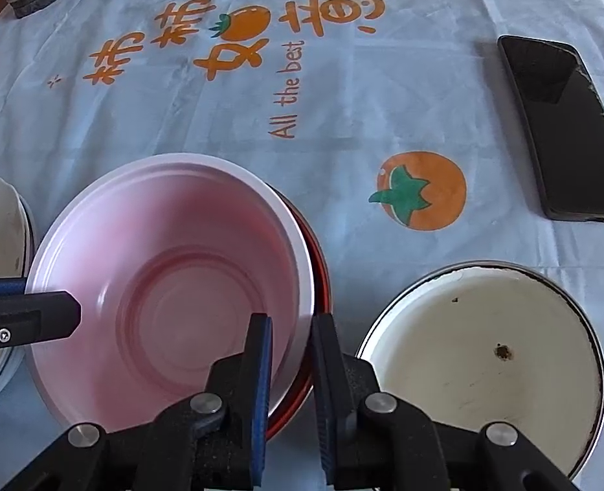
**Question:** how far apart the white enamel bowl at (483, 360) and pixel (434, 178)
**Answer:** 106 millimeters

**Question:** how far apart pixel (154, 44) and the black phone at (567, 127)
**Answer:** 351 millimeters

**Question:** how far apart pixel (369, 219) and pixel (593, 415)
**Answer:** 151 millimeters

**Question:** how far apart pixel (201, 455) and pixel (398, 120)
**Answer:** 226 millimeters

